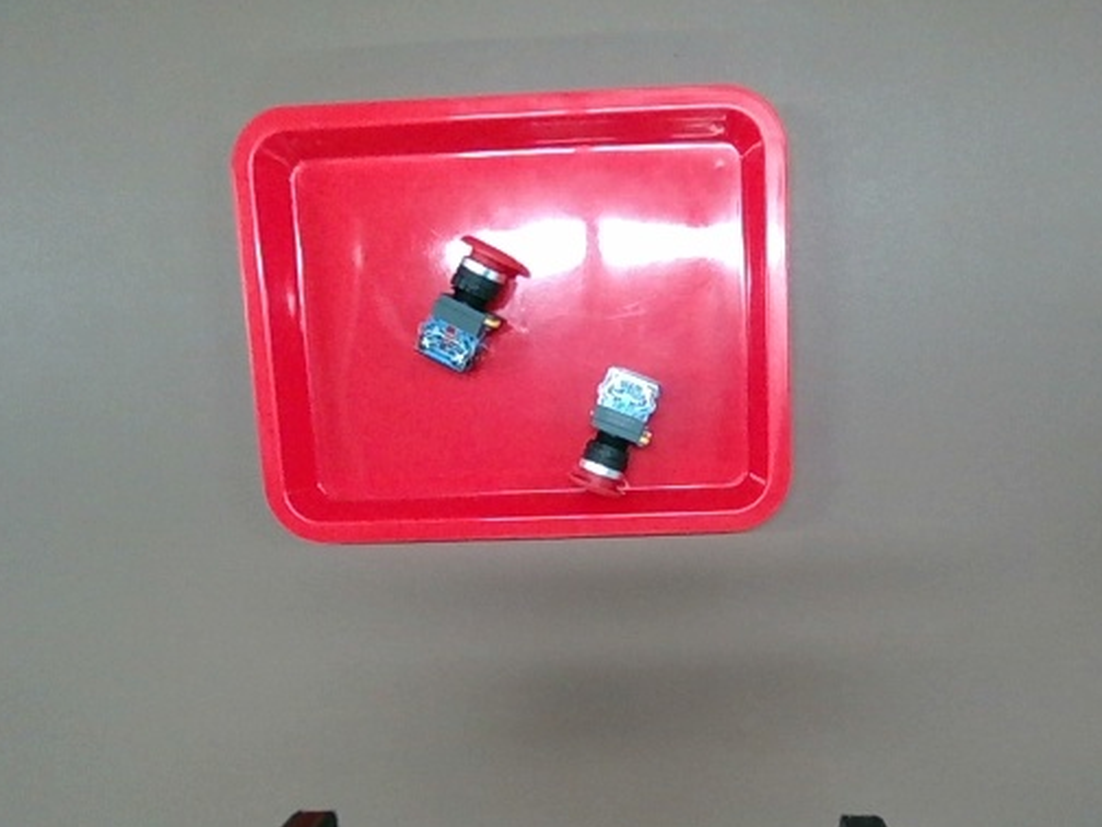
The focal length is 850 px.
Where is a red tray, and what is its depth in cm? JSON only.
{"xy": [635, 197], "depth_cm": 53.1}
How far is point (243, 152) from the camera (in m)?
0.503
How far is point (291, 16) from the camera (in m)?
0.520
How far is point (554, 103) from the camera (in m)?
0.497
